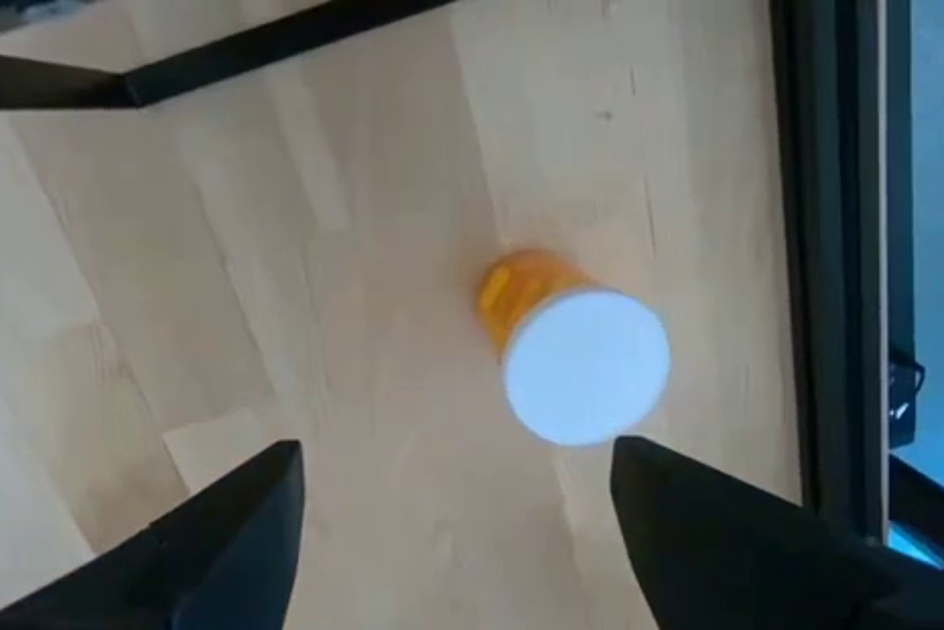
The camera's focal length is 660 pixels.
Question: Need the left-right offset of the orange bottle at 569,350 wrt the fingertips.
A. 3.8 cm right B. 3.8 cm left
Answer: A

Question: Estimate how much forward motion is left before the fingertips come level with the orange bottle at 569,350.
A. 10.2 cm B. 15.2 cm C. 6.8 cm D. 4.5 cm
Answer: C

